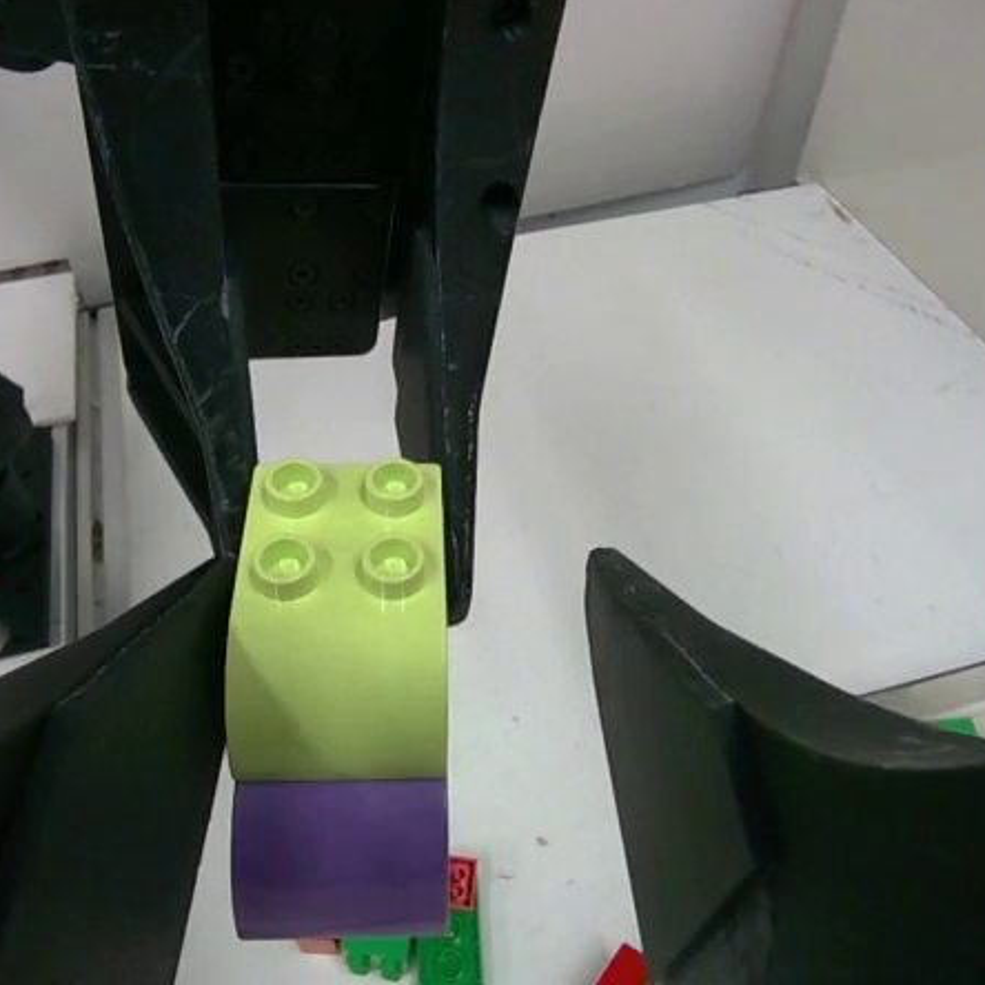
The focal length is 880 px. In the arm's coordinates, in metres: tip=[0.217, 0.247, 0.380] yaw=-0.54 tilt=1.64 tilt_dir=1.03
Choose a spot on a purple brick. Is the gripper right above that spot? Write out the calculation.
Purple brick: at (342, 853)
Going straight down, the gripper lands: below the picture
Offset right in the picture ≈ -0.010 m
Offset up in the picture ≈ -0.044 m (measured in the arm's xy plane; from this camera angle, the point appears above the landing spot)
Picture right, in the arm's axes = (cos(yaw), sin(yaw)) = (cos(-0.54), sin(-0.54)) = (0.858, -0.514)
Picture up, in the arm's axes = (-sin(yaw), cos(yaw)) = (0.514, 0.858)
Move = offset right · picture right + offset up · picture up = -0.010 · (0.858, -0.514) + (-0.044) · (0.514, 0.858) = (-0.031, -0.033) m
Goal = tip + move = (0.217, 0.247) + (-0.031, -0.033) = (0.186, 0.214) m
Distance to move = √((-0.031)² + (-0.033)²) = 0.045 m
Lined up (within 0.02 m)? 0.045 ≥ 0.02, so no
